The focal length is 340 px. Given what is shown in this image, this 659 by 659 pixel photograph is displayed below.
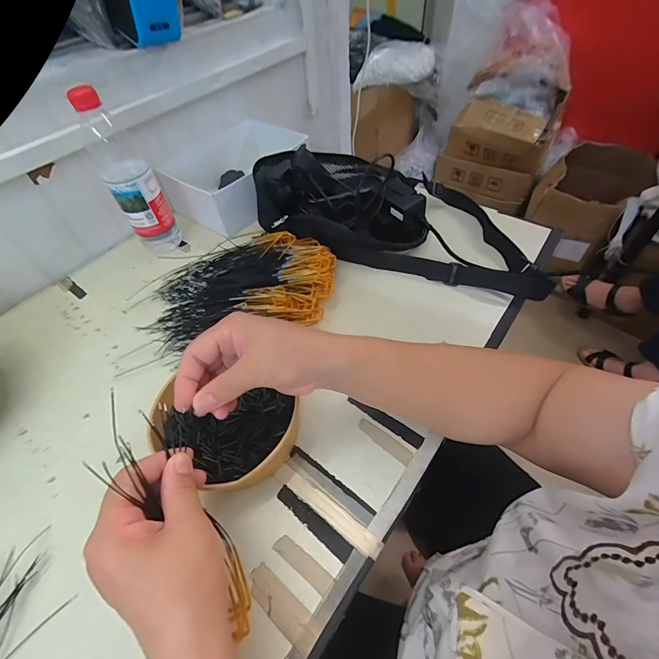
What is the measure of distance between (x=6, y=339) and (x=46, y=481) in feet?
0.804

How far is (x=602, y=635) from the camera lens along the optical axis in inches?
6.34

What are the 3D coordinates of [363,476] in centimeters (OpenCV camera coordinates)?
(3.3, 14.0, 32.9)

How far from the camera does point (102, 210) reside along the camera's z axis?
21.75 inches

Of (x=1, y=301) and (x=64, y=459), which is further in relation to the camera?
(x=1, y=301)

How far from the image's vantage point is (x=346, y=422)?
14.41 inches

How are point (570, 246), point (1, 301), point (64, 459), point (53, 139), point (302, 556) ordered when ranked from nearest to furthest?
point (302, 556) → point (64, 459) → point (53, 139) → point (1, 301) → point (570, 246)

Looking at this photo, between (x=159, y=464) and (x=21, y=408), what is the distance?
28.3 cm

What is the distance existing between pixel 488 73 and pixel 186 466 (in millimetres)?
1831

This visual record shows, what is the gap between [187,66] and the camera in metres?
0.530

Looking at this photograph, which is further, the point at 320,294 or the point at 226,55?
the point at 226,55

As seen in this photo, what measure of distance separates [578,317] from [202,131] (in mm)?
1424

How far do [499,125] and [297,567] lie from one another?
1.504 meters

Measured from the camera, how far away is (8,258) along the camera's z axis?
483mm

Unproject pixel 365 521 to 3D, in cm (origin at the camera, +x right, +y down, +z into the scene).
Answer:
(3.2, 17.0, 30.6)

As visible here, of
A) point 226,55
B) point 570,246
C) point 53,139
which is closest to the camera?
point 53,139

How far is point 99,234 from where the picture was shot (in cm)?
56.8

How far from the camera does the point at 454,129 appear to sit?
1333 mm

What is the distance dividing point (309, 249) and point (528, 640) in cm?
44.1

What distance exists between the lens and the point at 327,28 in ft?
2.413

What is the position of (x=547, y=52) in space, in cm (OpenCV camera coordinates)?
(72.6, -92.5, 115.0)

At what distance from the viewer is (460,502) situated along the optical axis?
579 millimetres

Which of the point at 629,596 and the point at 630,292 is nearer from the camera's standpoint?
the point at 629,596
